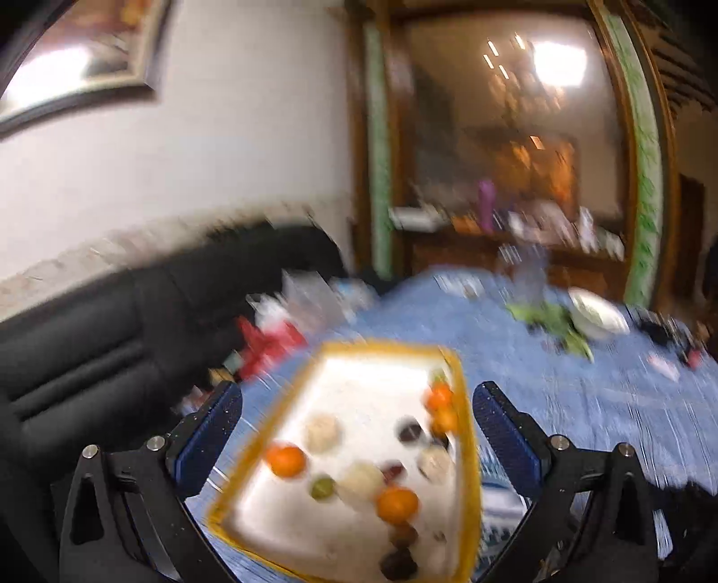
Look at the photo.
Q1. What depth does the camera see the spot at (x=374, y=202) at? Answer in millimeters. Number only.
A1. 1587

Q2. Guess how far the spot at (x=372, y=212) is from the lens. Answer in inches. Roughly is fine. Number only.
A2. 63

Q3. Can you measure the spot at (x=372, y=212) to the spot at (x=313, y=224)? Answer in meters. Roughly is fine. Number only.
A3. 0.44

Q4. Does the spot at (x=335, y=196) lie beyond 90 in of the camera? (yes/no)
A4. no

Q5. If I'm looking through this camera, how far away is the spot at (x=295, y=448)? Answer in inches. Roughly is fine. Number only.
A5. 9

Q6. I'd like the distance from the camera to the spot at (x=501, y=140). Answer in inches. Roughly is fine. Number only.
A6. 41

